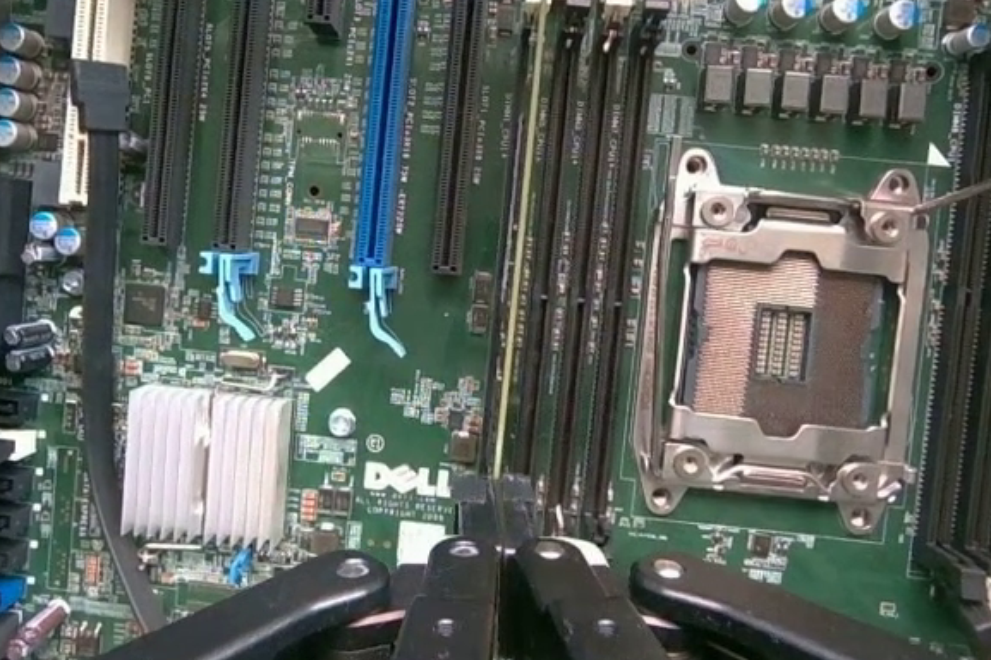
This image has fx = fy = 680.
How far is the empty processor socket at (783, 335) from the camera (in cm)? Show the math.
Real span ~ 8.3 cm
Opposite edges: (768, 495), (797, 196)
Apparent span = sqrt((797 - 768)**2 + (495 - 196)**2) = 300 px
Distance = focal length * real span / apparent span = 680 * 8.3 / 300 = 18.8 cm
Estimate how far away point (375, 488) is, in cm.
19.6
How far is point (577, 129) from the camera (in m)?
0.190
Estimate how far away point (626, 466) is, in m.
0.191
